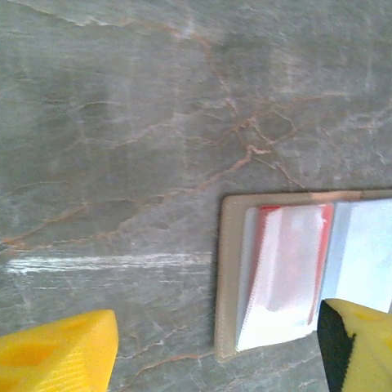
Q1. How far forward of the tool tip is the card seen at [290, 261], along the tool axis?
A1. Approx. 3.7 in.

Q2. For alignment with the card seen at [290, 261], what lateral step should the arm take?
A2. 1.8 in to the right.

